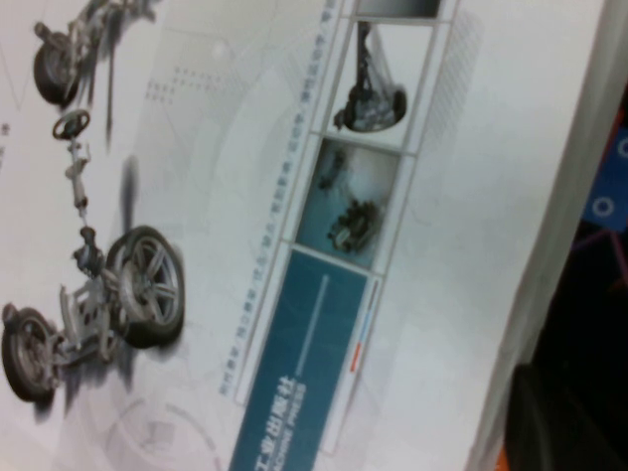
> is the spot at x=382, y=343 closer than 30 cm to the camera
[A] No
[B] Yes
[B]
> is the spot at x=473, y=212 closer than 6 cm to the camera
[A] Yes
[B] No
[B]
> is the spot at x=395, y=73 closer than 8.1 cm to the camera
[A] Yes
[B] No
[B]
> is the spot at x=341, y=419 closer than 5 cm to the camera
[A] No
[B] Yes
[A]
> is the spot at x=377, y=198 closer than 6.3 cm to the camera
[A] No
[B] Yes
[A]
